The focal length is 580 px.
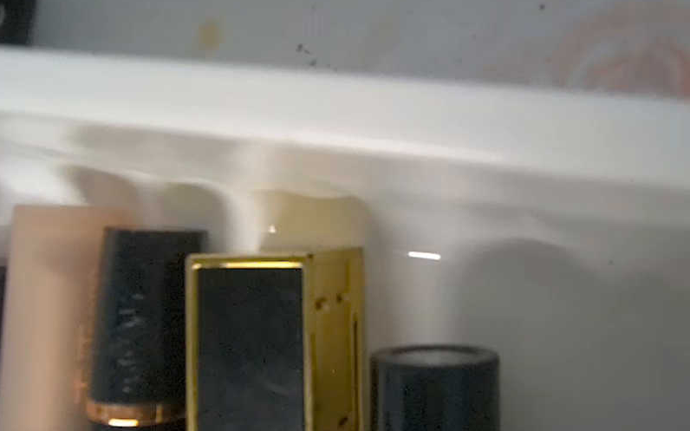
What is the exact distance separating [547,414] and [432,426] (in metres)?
0.03

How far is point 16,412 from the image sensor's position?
0.370ft

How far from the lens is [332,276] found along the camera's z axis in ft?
0.30

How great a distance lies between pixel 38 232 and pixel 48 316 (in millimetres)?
14

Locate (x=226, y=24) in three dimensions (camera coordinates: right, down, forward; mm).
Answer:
(-25, -39, 129)

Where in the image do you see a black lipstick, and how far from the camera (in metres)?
(434, 415), 0.079 metres

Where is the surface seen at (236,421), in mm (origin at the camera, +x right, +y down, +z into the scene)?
(-15, 28, 89)

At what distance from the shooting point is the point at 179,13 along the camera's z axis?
0.13 m

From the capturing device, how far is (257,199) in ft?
0.40

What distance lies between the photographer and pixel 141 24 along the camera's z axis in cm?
13.7

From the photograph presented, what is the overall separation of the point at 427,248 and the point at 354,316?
0.063ft

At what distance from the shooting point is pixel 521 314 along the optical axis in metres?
0.10

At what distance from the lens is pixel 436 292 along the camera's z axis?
0.357 ft

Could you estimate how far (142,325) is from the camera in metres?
0.10

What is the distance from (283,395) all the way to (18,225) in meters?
0.06
